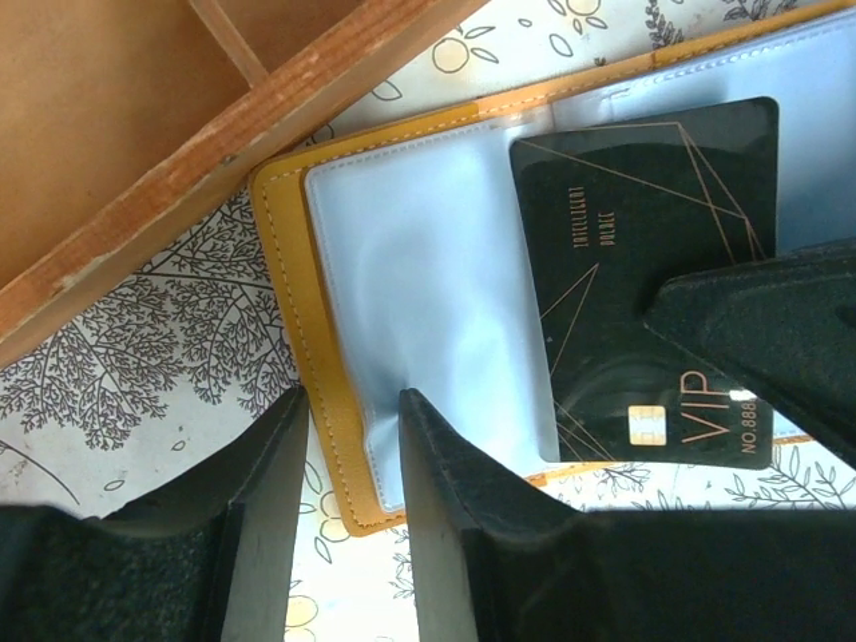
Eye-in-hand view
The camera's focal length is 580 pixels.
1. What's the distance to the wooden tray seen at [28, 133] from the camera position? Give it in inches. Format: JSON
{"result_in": 5.1}
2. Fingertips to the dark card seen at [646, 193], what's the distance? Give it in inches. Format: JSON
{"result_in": 3.3}
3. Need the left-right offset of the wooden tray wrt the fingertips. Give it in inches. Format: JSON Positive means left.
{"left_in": 2.9}
